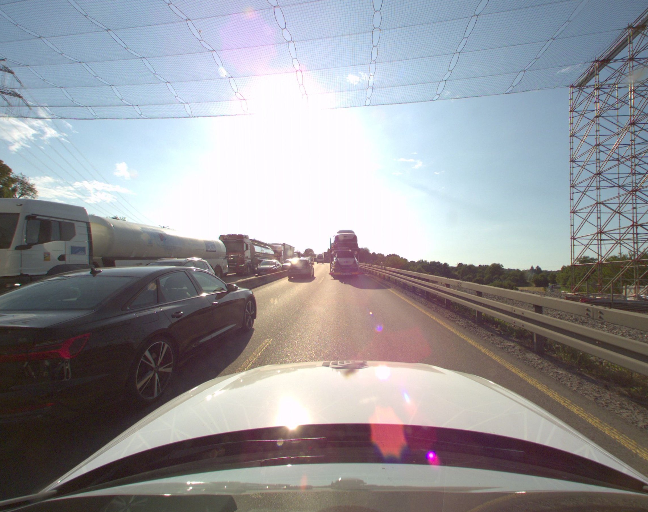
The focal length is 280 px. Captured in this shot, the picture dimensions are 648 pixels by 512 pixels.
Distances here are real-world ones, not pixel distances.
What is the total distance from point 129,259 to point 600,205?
27.2 meters

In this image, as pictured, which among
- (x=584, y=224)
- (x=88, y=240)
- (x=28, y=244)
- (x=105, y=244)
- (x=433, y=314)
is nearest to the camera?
(x=433, y=314)

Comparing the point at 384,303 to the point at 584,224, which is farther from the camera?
the point at 584,224

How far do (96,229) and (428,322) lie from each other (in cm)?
1204

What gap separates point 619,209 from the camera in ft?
51.5

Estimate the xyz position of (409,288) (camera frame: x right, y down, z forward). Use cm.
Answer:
(432, 161, 1358)

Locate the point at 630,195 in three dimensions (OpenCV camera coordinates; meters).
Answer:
(18.00, -3.51, 15.08)

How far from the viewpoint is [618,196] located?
1595 cm

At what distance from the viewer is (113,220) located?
11617mm

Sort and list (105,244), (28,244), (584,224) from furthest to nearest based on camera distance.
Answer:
(584,224)
(105,244)
(28,244)

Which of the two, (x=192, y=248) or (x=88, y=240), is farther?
(x=192, y=248)

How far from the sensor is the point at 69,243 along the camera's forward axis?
914 centimetres

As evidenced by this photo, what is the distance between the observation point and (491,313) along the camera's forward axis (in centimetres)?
513

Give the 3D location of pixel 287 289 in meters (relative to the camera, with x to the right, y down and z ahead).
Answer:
(-1.78, 1.67, 14.00)

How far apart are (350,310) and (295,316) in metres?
1.67

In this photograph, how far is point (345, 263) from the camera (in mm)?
20299

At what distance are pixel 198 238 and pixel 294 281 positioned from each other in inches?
261

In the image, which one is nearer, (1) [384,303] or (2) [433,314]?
(2) [433,314]

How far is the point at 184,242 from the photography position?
15.8 meters

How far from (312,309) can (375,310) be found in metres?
1.91

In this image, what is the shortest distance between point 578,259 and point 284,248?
3585cm

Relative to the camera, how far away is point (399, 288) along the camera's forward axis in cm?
1369

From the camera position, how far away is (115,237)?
36.6 feet
